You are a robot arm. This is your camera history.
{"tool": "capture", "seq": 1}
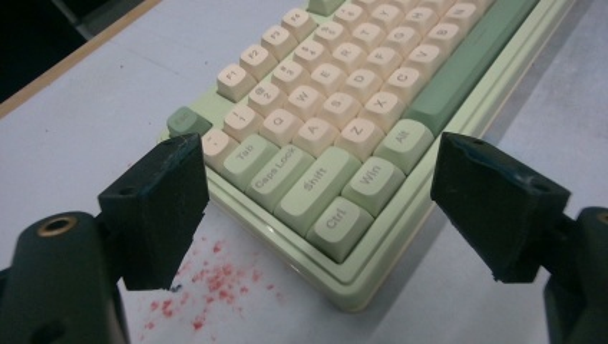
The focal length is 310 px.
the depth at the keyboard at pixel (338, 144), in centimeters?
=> 14.2
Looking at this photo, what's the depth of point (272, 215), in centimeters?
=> 13.7
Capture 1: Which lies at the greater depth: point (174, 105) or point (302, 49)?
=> point (174, 105)
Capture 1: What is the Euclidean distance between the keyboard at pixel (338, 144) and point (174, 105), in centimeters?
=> 16.1
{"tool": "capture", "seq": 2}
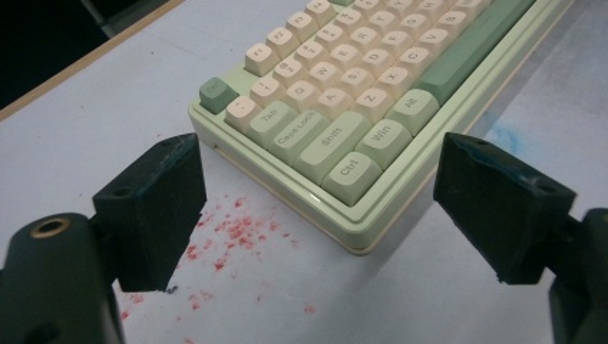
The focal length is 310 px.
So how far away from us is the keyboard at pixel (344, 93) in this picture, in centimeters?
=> 16.4
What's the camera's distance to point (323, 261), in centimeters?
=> 14.4
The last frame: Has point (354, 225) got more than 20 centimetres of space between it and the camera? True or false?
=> False
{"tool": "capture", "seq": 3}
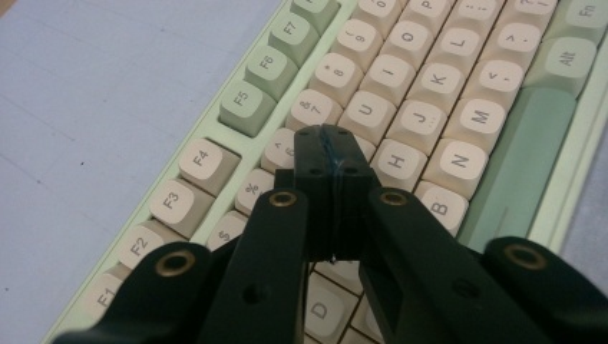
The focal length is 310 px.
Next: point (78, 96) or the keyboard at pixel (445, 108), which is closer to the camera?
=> keyboard at pixel (445, 108)
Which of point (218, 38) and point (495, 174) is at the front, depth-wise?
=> point (495, 174)
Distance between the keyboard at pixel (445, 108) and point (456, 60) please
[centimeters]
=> 2.1
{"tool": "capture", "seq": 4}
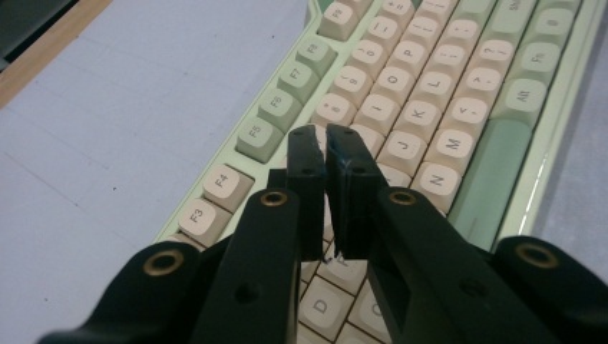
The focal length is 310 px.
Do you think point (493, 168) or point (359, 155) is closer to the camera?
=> point (359, 155)
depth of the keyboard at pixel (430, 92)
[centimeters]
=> 14.7
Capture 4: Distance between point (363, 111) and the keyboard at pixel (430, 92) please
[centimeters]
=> 3.3
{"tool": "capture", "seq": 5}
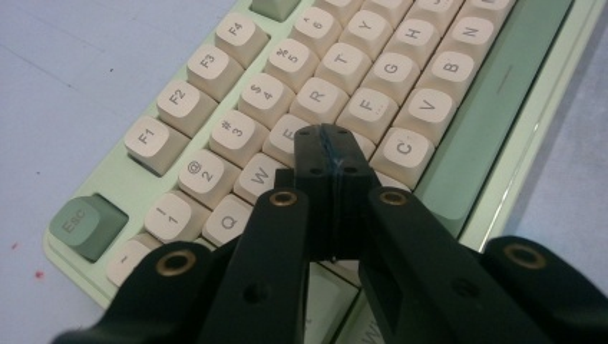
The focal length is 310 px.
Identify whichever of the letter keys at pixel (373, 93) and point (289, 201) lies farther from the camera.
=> letter keys at pixel (373, 93)
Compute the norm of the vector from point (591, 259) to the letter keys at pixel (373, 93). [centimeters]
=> 9.7
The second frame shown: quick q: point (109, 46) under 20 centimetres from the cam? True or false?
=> False
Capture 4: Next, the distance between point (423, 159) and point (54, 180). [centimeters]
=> 24.5
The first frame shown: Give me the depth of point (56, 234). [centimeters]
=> 6.6
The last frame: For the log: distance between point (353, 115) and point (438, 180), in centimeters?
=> 3.6
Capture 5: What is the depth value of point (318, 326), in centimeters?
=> 8.9
